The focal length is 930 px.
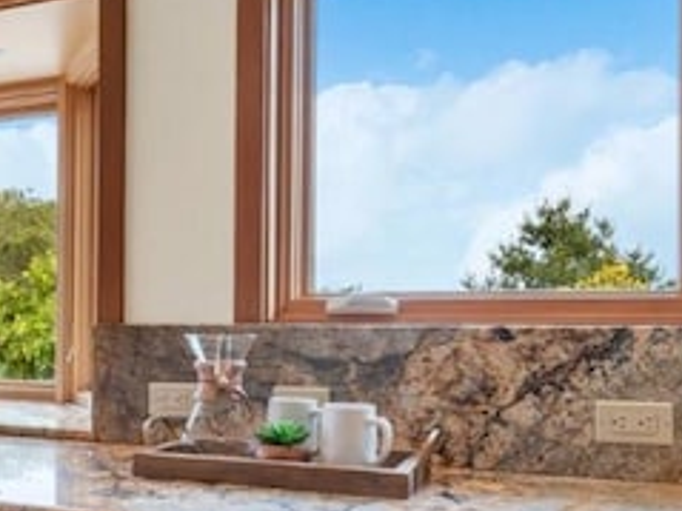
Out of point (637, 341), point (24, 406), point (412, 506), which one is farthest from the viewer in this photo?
point (24, 406)

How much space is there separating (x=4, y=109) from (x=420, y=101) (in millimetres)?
1276

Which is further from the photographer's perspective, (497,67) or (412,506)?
(497,67)

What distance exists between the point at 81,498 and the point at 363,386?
62 centimetres

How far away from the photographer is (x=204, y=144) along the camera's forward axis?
1.89m

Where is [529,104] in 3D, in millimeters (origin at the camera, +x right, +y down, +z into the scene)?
(333, -273, 1852)

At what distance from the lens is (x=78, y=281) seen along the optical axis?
2.37 m

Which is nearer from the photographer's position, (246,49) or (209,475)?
(209,475)

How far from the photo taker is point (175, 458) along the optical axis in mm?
1478

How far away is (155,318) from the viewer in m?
1.89

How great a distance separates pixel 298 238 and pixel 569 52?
596mm

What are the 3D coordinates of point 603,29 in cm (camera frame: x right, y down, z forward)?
(45, -40, 183)

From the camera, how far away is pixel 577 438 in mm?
1624

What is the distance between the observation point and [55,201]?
8.03ft

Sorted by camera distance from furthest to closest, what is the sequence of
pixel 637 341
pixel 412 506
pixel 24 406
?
pixel 24 406 → pixel 637 341 → pixel 412 506

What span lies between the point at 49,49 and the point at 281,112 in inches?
31.3

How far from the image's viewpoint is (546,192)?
5.98 ft

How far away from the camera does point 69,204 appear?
7.92 ft

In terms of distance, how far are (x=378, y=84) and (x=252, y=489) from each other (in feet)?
2.95

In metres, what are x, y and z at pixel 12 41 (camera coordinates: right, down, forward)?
(-0.82, -0.53, 2.28)

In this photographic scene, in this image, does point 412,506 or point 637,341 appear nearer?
point 412,506

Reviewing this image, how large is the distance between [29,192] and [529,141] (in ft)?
4.43

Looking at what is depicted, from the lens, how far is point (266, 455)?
59.0 inches
